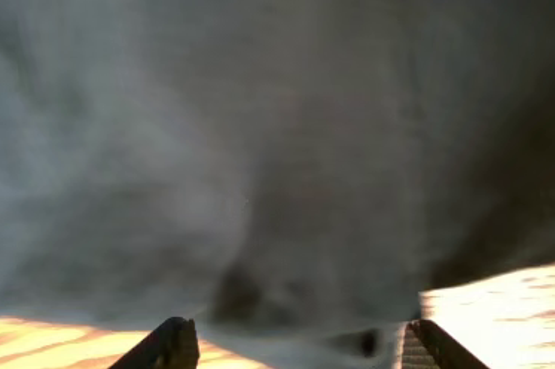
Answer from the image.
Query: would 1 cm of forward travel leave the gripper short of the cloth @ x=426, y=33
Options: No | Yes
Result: Yes
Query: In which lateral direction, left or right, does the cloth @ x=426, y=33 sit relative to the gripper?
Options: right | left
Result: right
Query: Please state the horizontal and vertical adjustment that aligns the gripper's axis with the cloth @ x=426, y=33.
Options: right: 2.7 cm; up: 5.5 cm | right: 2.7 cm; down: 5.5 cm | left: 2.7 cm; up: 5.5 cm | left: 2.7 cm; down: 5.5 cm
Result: right: 2.7 cm; up: 5.5 cm
